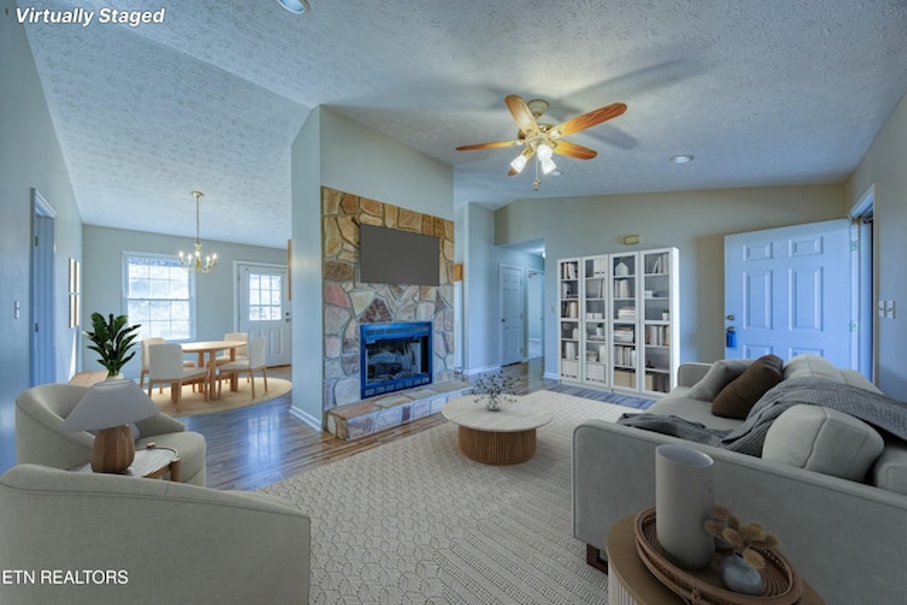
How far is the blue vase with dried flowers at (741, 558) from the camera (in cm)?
76.7
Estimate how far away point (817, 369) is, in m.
2.219
